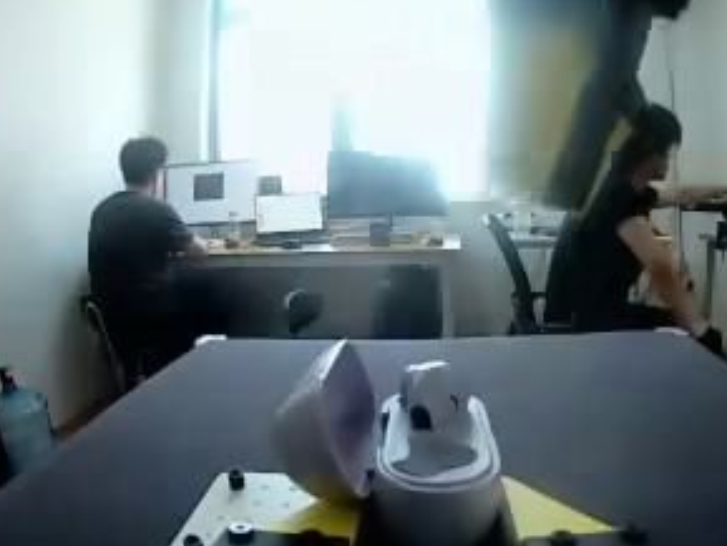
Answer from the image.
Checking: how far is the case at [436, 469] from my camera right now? 0.09m
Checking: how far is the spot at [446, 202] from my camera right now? 2.34m
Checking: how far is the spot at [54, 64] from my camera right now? 2.05m
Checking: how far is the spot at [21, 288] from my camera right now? 1.92m
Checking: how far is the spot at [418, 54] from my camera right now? 2.73m
